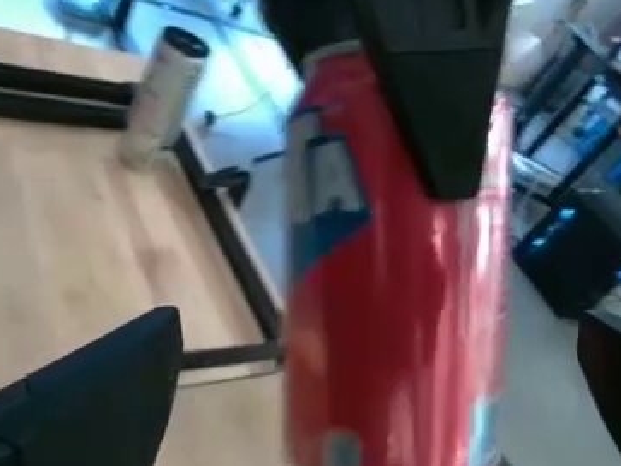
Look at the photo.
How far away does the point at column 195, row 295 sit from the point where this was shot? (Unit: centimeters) 55.7 centimeters
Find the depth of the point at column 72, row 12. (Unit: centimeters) 250.4 centimeters
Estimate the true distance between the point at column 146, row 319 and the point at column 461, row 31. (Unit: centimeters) 8.8 centimeters
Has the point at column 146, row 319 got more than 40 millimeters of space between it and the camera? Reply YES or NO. YES
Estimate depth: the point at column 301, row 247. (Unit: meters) 0.147 meters
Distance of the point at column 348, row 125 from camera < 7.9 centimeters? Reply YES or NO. NO
